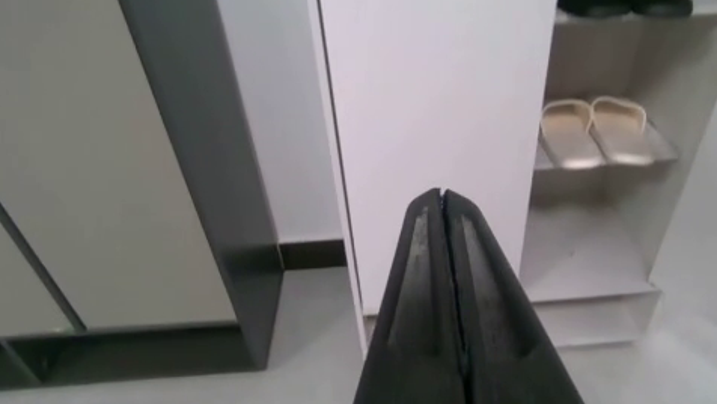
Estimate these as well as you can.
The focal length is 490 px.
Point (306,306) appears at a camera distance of 110.4 centimeters.
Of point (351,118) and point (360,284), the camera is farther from point (360,284).
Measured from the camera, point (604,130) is 80.4 centimeters away.
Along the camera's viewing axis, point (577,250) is 92.5 centimeters out.
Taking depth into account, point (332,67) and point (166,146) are 24.5 centimeters apart.
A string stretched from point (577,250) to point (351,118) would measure 53.9 centimeters.
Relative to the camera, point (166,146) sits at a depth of 68.4 centimeters.
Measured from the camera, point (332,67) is 61.8 centimeters away.
